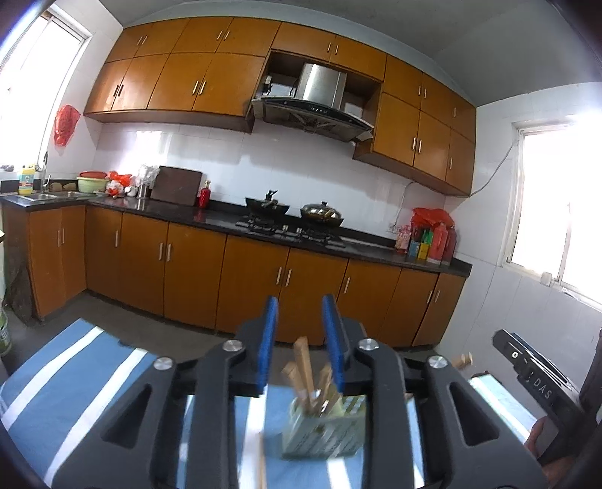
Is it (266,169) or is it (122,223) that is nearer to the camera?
(122,223)

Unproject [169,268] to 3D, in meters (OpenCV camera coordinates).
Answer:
(-0.833, 0.147, 1.305)

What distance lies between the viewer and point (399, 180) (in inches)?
78.71

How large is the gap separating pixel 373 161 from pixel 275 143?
0.839 m

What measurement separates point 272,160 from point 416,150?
119.0cm

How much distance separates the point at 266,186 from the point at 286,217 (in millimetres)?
316

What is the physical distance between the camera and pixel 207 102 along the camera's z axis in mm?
1309

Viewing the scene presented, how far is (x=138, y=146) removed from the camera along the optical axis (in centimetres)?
161.6

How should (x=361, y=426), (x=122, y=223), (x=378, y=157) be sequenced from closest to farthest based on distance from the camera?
(x=361, y=426), (x=122, y=223), (x=378, y=157)

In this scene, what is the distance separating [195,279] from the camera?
52.88 inches

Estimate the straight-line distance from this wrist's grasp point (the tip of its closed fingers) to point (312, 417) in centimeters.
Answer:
18.0

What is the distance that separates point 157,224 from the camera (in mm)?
1240

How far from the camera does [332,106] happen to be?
1487 mm

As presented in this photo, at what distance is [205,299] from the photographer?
1.382 meters

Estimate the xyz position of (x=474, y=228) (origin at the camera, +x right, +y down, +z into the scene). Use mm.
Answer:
(1570, -149, 1653)

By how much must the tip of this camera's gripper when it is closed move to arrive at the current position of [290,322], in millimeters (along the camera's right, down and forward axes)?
(-68, 480, 1361)

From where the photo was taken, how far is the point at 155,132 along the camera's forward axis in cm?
161.7

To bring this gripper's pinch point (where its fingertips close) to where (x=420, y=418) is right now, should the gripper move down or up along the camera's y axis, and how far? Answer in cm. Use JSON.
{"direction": "down", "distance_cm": 2.7}

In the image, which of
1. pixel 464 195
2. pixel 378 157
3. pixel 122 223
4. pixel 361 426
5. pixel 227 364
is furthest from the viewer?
pixel 464 195

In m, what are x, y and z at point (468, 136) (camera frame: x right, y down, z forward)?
(1.643, -1.063, 1.618)

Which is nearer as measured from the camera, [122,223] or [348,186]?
[122,223]

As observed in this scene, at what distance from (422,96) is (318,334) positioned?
84.09 inches

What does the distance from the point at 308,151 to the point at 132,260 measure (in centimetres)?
160.6

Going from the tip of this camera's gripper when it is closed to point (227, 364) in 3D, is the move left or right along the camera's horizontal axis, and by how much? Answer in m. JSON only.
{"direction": "left", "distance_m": 0.024}

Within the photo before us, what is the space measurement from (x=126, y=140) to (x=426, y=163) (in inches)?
107.72

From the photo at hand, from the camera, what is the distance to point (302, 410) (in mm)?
214

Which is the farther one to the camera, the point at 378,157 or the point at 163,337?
the point at 378,157
